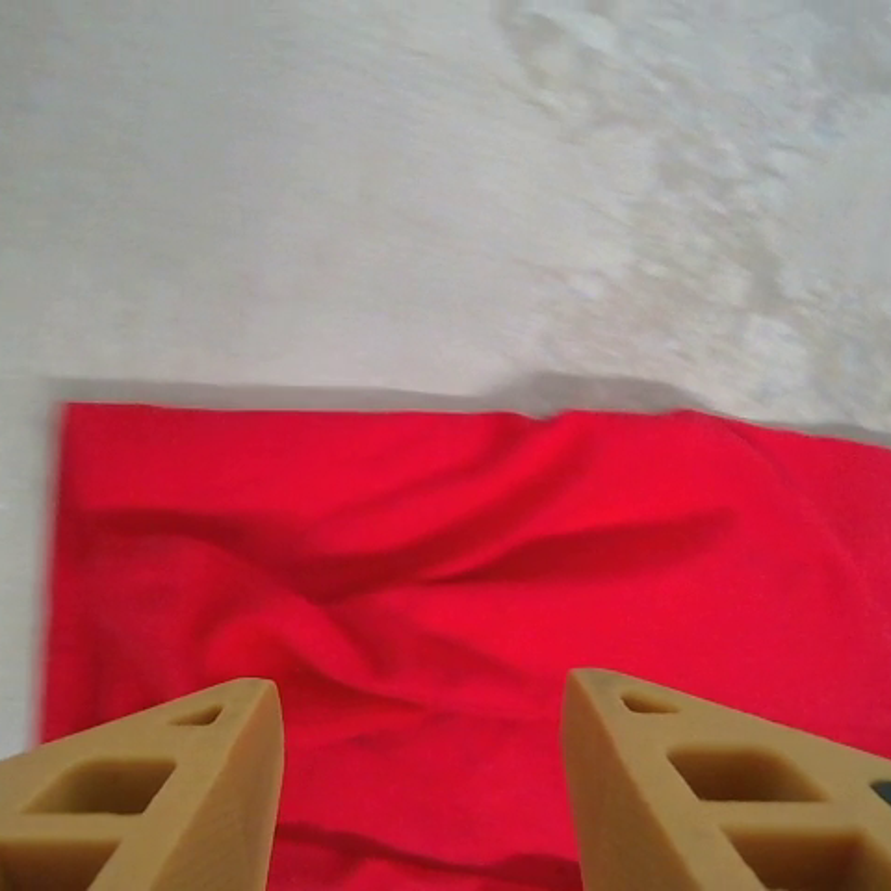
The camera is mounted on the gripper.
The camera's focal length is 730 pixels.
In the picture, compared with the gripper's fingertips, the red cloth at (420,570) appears higher.
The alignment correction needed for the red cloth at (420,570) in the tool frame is 0.1 centimetres to the right and 4.6 centimetres down.
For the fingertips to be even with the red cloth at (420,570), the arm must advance 9.2 centimetres.
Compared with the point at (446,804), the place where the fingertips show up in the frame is higher.
